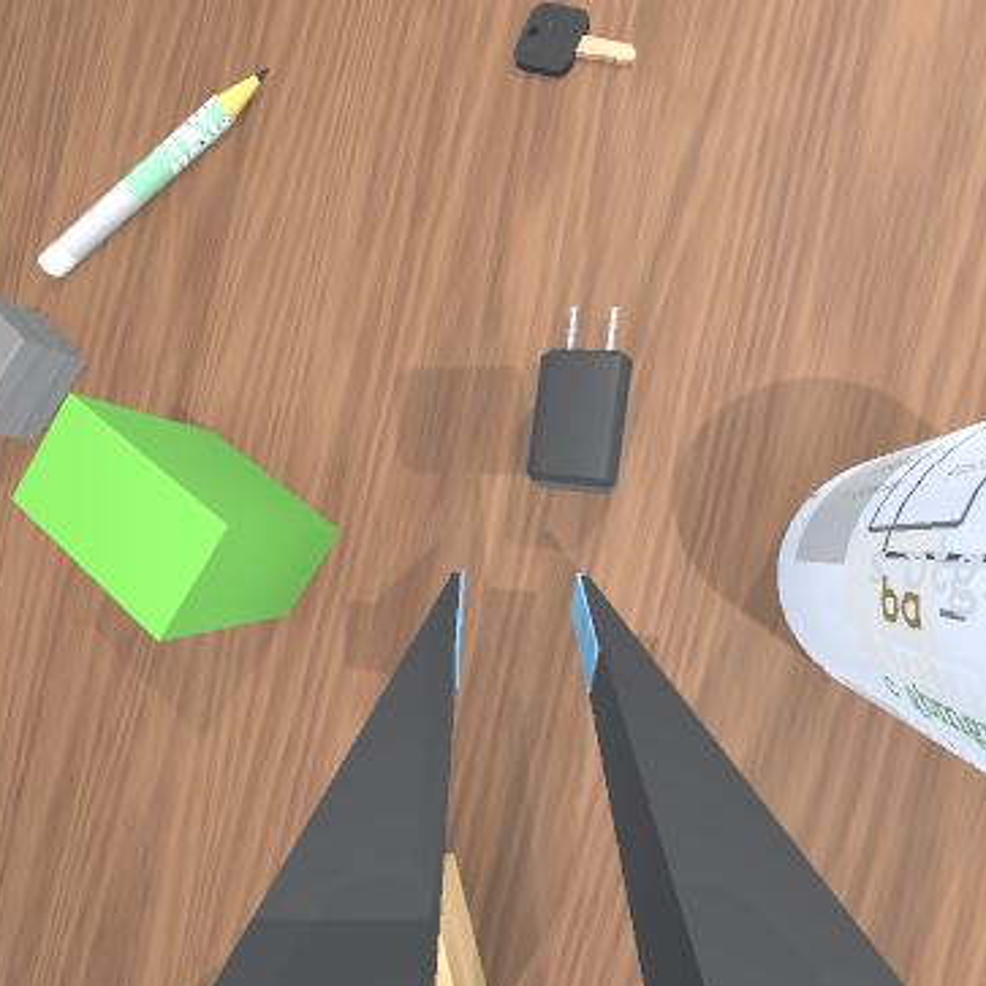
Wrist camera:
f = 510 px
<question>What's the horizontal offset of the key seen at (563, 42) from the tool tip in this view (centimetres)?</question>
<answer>right by 1.9 centimetres</answer>
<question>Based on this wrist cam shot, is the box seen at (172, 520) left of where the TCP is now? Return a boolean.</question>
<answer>true</answer>
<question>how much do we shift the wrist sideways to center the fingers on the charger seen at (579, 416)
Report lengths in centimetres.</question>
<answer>right by 2.0 centimetres</answer>
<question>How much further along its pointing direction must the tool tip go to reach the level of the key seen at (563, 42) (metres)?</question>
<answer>0.147 metres</answer>
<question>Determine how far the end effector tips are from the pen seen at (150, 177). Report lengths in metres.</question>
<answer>0.252 metres</answer>
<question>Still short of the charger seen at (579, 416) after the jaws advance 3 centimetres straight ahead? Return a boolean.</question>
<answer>true</answer>
